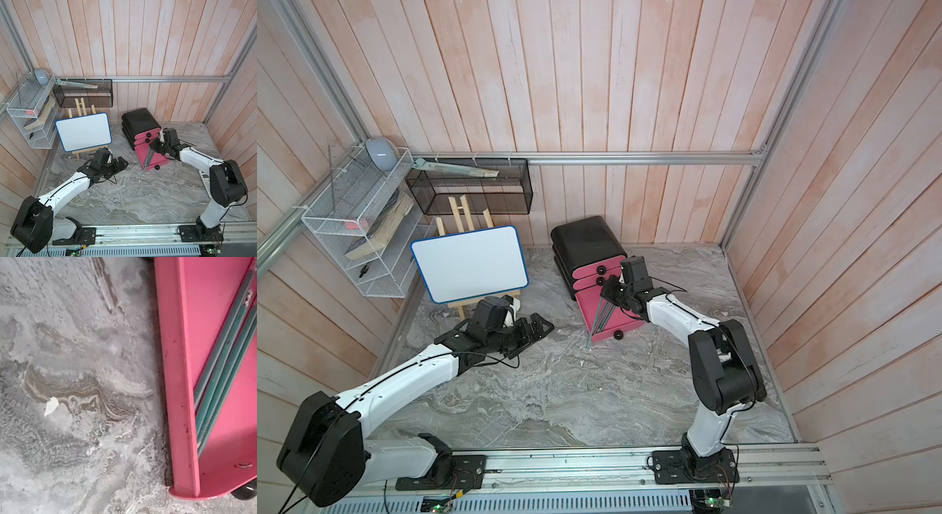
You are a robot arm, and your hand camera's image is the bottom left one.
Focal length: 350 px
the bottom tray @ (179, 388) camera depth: 24.4 centimeters.
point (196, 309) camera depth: 28.8 centimeters.
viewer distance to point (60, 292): 22.7 centimeters.
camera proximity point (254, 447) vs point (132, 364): Point (132, 364).
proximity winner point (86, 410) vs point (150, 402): Point (86, 410).
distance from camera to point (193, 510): 28.7 centimeters.
